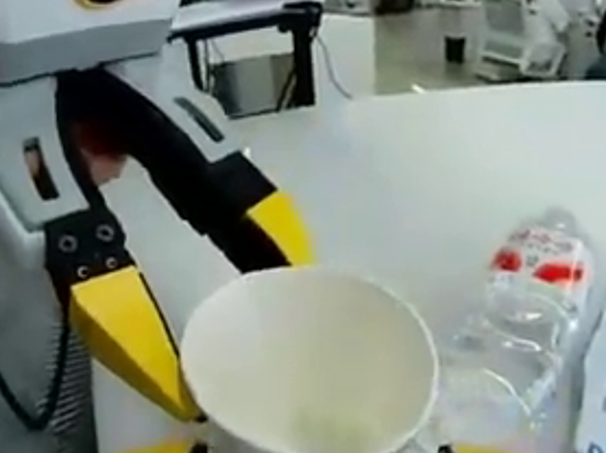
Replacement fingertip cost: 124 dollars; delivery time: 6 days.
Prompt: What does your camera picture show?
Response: It shows a robot gripper with yellow tips beside an open white cup, with a clear plastic bottle nearby on a white table.

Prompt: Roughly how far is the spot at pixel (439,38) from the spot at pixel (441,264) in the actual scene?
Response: 4926mm

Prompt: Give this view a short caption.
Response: Yellow-tipped gripper at a white cup

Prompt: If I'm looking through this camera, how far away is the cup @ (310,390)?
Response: 138mm

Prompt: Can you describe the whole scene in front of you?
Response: A grey and black robot gripper with yellow fingertips is at a white paper-style cup on a white table. A clear plastic bottle with a red and white label is to the right of the cup. Behind the table is a room with a dark-framed stand and some blurry white equipment.

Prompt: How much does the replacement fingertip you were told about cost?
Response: The replacement fingertip costs 124 dollars.

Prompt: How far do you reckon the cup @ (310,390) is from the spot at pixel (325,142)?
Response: 379mm

